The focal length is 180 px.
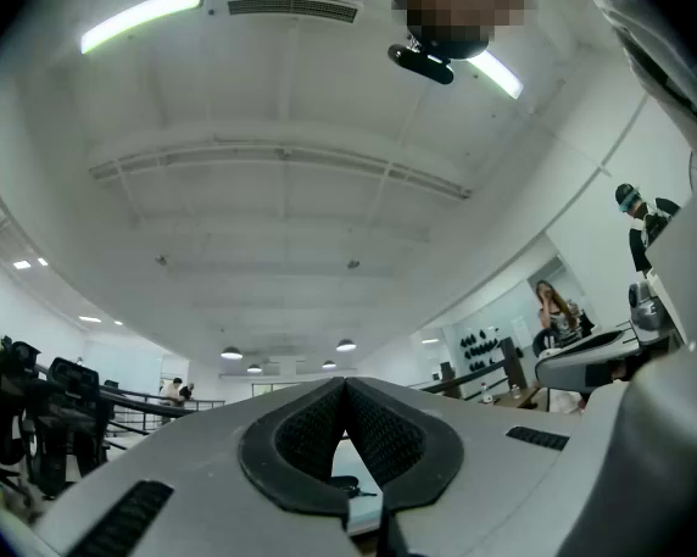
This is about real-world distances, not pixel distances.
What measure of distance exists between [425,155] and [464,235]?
1362 millimetres

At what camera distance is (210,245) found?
274.0 cm

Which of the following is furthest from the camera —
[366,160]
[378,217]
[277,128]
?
[378,217]

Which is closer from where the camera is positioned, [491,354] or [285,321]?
[491,354]

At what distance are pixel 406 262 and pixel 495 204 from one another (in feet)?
7.178

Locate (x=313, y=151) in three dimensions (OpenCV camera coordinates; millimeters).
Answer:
(-355, -1352, 1735)

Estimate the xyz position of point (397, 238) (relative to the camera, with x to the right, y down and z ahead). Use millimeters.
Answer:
(882, -722, 3229)

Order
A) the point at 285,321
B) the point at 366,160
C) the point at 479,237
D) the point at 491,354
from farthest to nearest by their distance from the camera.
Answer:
the point at 285,321 > the point at 491,354 > the point at 479,237 > the point at 366,160

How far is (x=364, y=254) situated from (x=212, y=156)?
9.472 feet

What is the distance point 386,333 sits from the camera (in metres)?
4.815

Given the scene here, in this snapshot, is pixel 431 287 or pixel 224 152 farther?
pixel 431 287

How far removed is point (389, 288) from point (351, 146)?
11.433 ft

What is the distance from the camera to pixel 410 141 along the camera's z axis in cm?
180.9

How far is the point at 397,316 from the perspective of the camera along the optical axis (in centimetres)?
435.3

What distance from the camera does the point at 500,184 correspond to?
198.5 centimetres

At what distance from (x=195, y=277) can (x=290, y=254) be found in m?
2.183

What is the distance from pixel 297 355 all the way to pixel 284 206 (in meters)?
5.564

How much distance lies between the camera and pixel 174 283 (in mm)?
3162

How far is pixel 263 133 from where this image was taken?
1.503 metres

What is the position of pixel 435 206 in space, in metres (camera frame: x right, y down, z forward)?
(1.473, -1.223, 2.887)

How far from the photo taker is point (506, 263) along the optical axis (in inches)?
80.58

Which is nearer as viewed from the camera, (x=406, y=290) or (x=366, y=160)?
(x=366, y=160)

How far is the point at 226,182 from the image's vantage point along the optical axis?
2.005 metres
